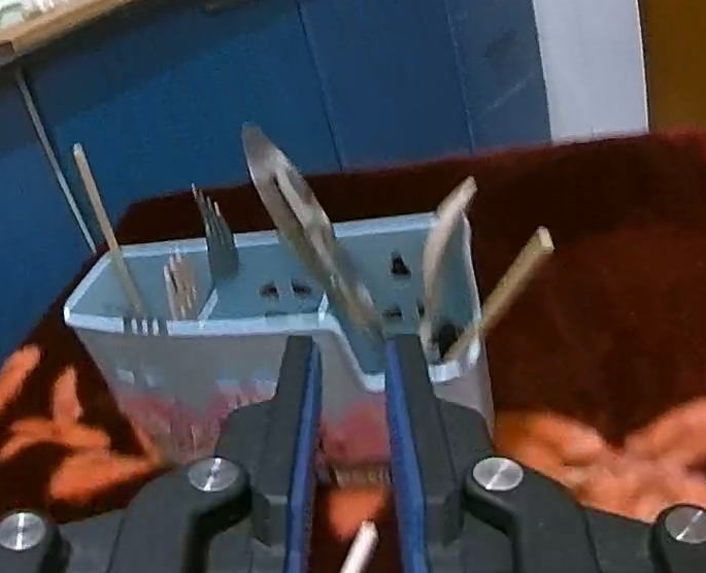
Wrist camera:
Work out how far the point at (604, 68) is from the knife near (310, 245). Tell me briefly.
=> Roughly 1457mm in a straight line.
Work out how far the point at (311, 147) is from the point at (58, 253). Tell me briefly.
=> Roughly 470mm in a straight line.
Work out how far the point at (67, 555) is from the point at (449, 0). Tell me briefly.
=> Roughly 1337mm in a straight line.
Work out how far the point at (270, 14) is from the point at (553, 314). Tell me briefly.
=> Roughly 755mm in a straight line.
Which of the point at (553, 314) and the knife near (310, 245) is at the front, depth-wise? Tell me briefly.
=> The knife near (310, 245).
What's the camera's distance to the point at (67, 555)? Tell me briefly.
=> 70mm from the camera.
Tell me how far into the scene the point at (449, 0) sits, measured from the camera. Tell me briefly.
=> Close to 1223mm.
